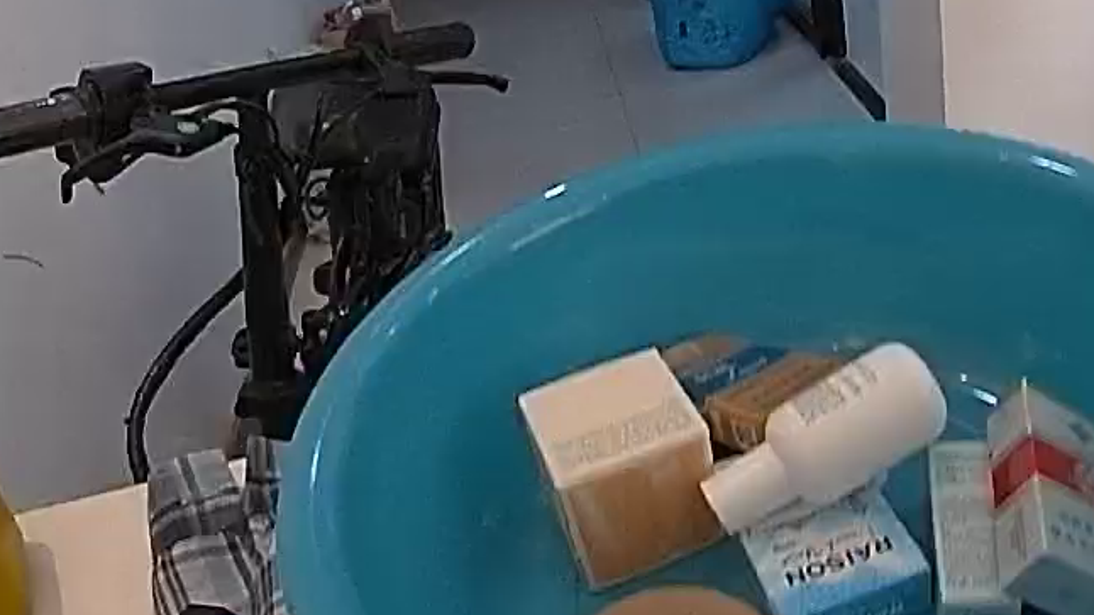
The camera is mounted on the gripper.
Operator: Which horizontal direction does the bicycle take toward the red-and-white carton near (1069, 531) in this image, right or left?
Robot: Right
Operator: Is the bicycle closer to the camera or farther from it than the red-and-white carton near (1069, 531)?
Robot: Farther
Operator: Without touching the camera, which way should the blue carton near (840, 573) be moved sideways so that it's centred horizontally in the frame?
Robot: Left
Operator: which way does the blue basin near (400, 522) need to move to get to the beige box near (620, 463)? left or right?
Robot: Right
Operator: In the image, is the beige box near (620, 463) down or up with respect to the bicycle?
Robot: Down
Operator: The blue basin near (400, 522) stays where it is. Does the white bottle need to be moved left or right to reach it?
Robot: Left
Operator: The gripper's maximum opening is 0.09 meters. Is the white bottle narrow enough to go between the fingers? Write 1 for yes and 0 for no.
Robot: 1
